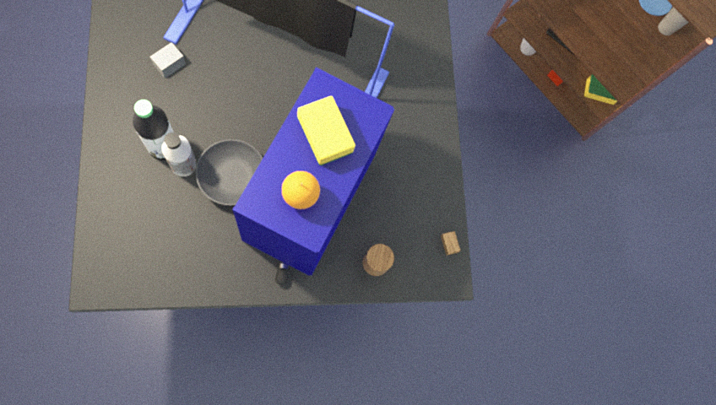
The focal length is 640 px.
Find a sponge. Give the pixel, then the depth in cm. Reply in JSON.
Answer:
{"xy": [326, 131], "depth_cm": 109.1}

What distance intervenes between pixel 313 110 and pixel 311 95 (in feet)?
0.19

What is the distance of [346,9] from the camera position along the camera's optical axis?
1.14 metres

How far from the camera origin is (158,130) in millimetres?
1212

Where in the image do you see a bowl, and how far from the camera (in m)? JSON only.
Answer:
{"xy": [226, 170], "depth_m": 1.357}

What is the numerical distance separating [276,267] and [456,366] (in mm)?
992

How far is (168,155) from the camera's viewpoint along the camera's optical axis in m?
1.24

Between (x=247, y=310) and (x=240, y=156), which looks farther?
(x=247, y=310)

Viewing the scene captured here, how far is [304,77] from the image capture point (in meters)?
1.44

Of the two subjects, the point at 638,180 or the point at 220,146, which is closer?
the point at 220,146

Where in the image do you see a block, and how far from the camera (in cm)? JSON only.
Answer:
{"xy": [168, 60], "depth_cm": 136.9}

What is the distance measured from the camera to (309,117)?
1093 millimetres

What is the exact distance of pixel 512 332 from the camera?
83.94 inches

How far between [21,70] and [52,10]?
247 millimetres

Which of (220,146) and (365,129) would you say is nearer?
(365,129)

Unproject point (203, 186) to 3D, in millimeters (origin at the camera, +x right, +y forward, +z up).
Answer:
(-321, 1317, 32)

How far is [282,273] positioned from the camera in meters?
1.29

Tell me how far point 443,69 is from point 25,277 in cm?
145.2

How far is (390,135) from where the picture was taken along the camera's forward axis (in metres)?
1.43

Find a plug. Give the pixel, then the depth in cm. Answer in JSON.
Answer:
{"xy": [282, 273], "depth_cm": 129.3}

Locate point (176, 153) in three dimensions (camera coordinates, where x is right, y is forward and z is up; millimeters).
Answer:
(-351, 1232, 96)
